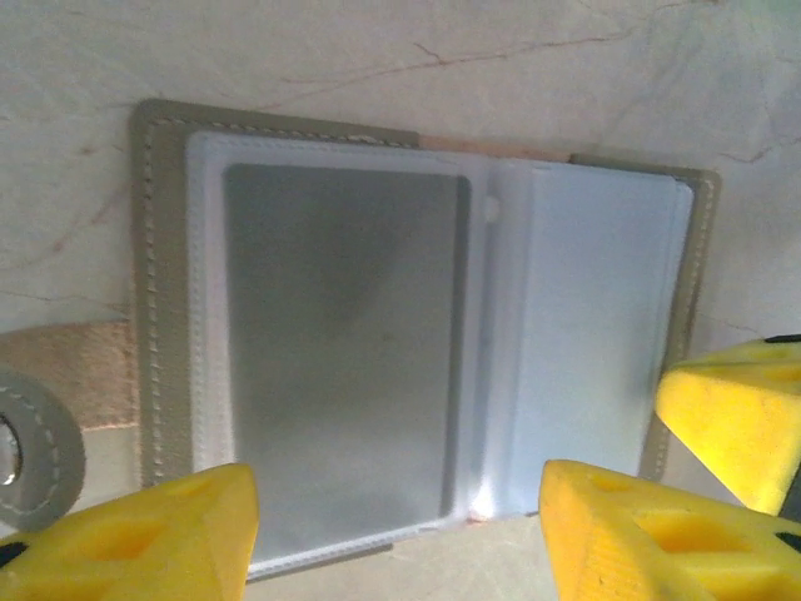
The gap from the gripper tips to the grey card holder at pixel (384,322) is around 3.7 cm.
